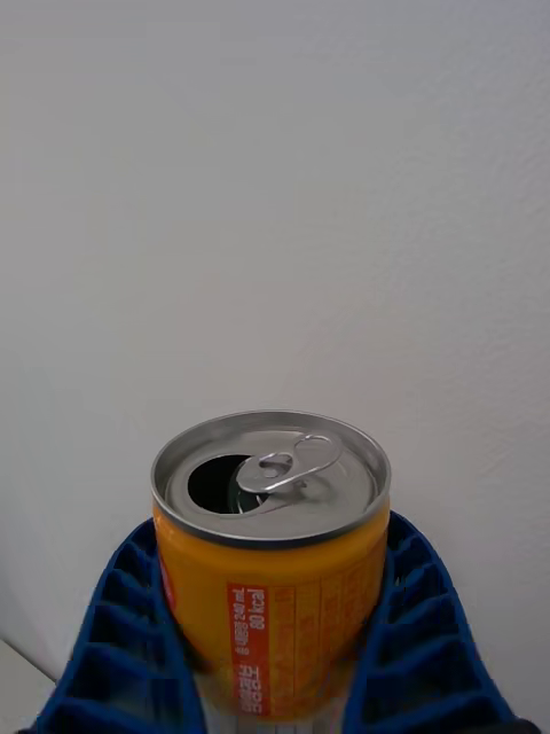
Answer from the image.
The spot at (x=124, y=247) — depth in cm? 23.3
Give me the depth of the spot at (x=499, y=470). In cm, please. 17.3
How far away from the viewer does the spot at (x=177, y=38) sit in cm? 18.1
